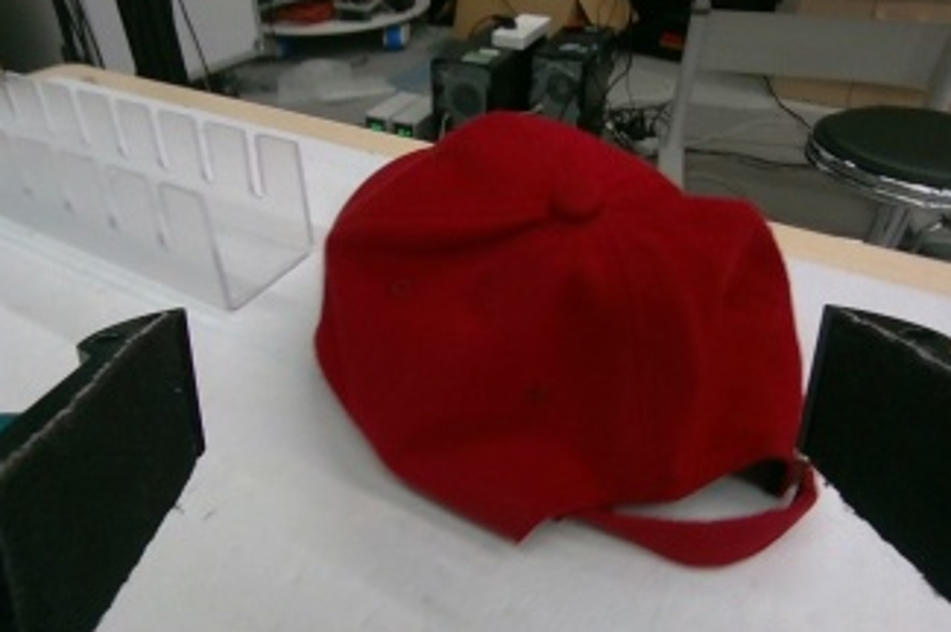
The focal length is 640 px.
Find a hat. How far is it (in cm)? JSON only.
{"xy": [557, 335], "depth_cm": 19.8}
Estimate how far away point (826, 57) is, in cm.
157.8
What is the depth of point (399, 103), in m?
2.015
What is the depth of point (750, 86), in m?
2.369
